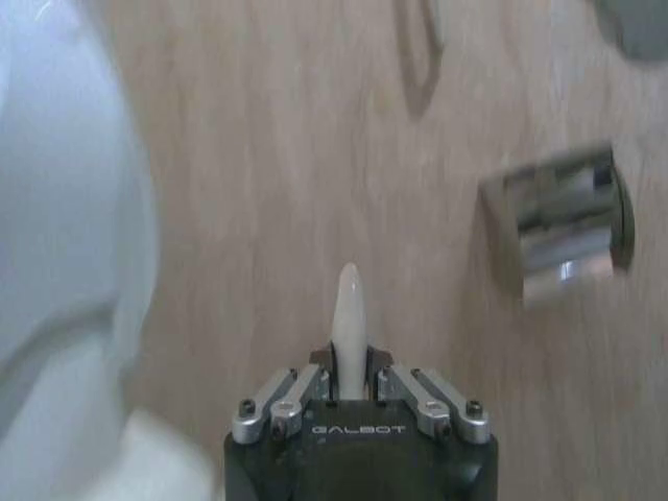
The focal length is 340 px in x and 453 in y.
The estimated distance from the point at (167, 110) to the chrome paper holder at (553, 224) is 640 mm.
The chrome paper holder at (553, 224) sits 425 mm from the camera.
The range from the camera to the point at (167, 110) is 622 mm.
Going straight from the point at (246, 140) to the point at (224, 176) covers 68 mm.
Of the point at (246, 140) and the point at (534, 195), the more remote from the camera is the point at (246, 140).
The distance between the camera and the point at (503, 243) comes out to 517 mm.
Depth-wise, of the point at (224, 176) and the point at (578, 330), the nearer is the point at (578, 330).
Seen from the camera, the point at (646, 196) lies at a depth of 494 mm.
